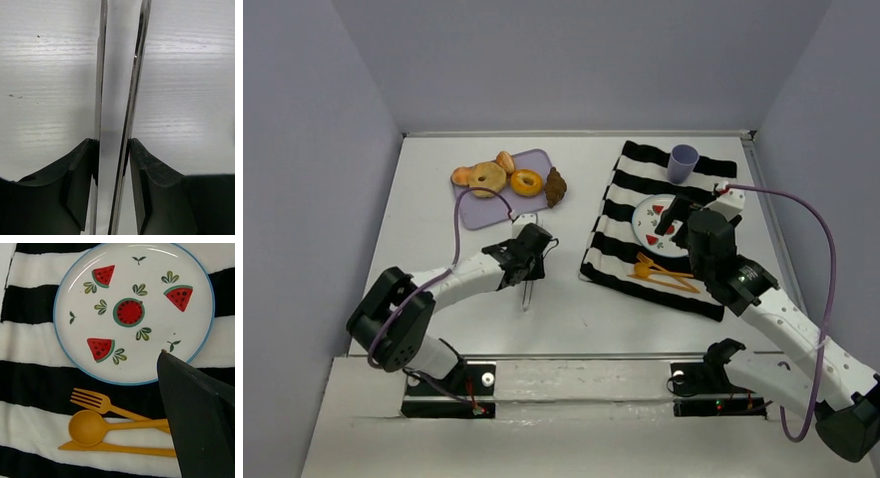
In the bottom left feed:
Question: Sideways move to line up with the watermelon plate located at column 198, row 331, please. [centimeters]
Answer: Around 13.8 cm to the right.

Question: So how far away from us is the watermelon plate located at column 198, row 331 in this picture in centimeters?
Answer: 32.9 cm or so.

